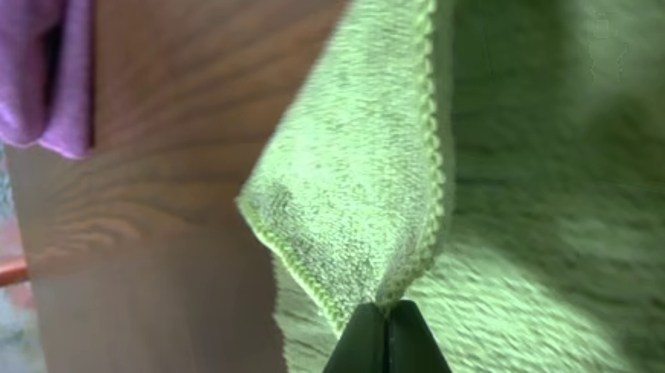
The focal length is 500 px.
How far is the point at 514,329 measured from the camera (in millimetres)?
108

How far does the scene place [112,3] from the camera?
281mm

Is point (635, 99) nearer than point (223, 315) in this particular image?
Yes

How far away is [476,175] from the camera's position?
0.108 meters

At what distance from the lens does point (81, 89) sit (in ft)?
1.062

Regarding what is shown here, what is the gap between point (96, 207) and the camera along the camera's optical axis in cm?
37.4

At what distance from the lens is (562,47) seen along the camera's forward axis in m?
0.088

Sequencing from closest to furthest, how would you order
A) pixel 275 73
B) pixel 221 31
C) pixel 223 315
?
pixel 275 73 < pixel 221 31 < pixel 223 315

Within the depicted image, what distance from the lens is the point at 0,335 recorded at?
3.023 ft

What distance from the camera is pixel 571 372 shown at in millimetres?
100

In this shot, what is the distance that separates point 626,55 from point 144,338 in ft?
1.086

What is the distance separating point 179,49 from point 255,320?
122mm

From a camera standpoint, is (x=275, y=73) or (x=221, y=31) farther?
(x=221, y=31)

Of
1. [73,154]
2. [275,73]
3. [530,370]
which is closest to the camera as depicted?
[530,370]

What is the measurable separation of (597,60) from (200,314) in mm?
222

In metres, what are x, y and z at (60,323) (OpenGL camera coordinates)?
(-0.298, -0.150, -0.583)

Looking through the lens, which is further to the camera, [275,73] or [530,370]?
[275,73]

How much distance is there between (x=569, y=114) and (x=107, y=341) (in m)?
0.419

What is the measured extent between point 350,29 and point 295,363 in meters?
0.119

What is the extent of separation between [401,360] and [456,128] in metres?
0.055

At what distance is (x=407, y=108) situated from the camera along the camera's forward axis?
110mm

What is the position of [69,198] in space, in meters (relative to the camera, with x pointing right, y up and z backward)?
(-0.221, -0.009, -0.440)

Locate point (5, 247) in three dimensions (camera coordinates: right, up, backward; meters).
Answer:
(-0.548, -0.101, -0.891)
